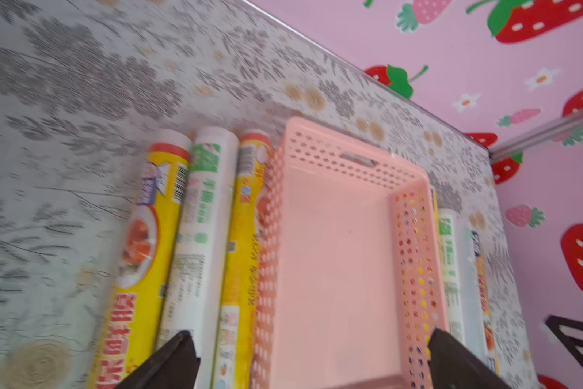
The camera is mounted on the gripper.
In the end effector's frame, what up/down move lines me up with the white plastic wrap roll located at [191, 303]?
down: 9.1 cm
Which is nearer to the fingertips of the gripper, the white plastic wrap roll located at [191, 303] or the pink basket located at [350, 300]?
the white plastic wrap roll
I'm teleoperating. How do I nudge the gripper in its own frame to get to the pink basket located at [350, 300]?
right: 4.8 cm / down: 19.3 cm / forward: 18.9 cm
